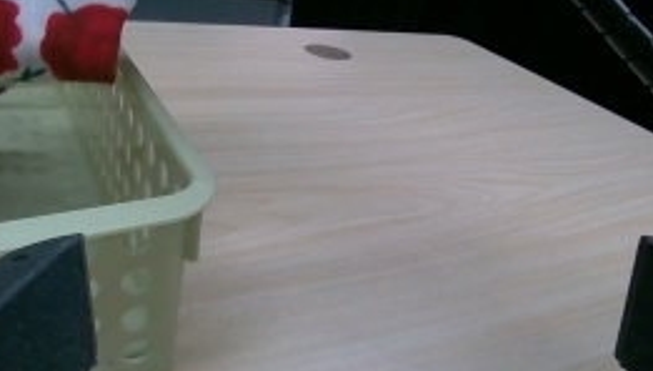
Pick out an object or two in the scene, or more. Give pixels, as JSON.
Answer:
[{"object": "basket", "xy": [153, 184]}]

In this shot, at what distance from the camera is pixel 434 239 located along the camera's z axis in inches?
11.99

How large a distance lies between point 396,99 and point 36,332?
0.445m

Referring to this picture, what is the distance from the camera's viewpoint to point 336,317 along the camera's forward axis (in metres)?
0.236

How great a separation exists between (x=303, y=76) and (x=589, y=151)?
0.833ft

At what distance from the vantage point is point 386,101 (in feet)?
1.590

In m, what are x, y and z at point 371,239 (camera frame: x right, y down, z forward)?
(0.024, 0.029, 0.293)

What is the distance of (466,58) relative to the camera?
655mm

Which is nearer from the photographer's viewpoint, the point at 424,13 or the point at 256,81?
the point at 256,81

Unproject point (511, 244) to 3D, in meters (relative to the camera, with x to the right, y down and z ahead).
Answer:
(0.107, 0.034, 0.316)

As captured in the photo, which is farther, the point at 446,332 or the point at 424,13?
the point at 424,13

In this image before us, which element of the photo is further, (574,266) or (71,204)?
(574,266)

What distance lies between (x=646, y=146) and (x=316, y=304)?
40.1cm

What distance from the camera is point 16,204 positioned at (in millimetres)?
261

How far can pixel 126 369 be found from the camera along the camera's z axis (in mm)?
173

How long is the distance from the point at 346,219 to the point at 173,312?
15.1 cm

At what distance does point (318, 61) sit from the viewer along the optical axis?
55.1 cm

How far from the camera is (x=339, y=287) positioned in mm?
254
